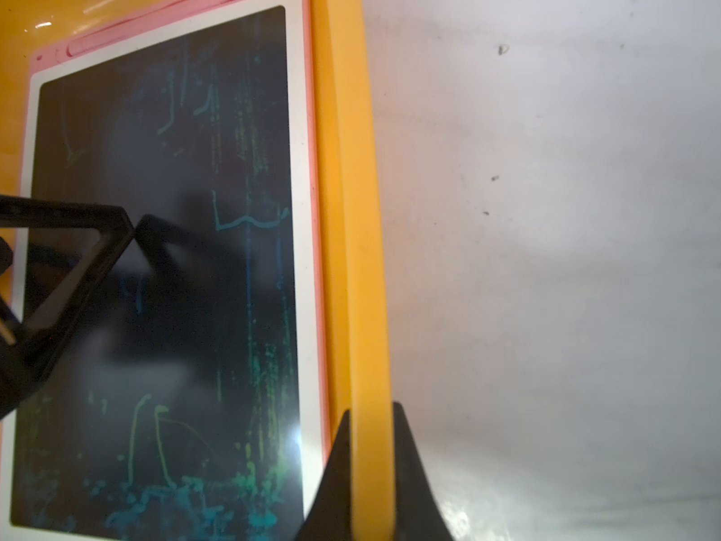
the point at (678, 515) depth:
9.9 centimeters
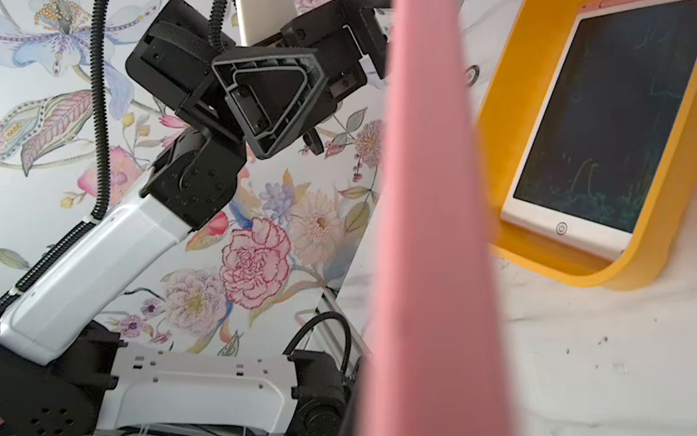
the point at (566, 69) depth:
52.2 centimeters
